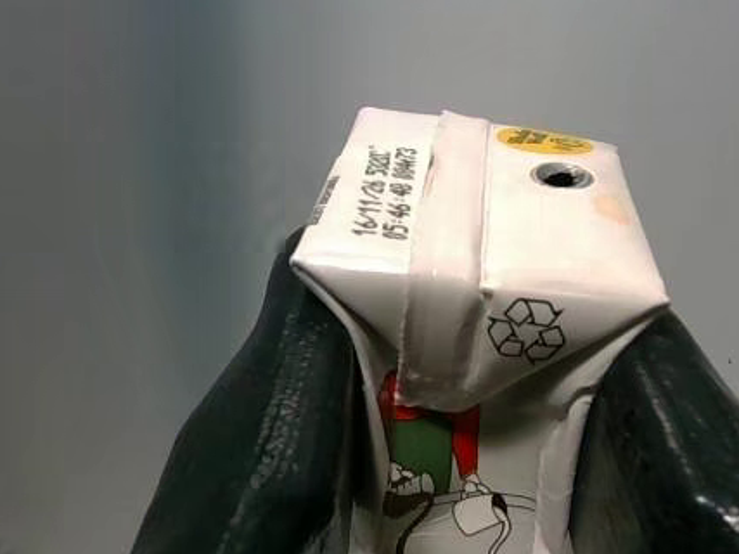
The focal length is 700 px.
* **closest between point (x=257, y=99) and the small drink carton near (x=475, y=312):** small drink carton near (x=475, y=312)
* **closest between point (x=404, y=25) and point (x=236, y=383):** point (x=236, y=383)
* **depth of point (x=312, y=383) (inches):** 2.5
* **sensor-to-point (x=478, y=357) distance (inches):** 2.7
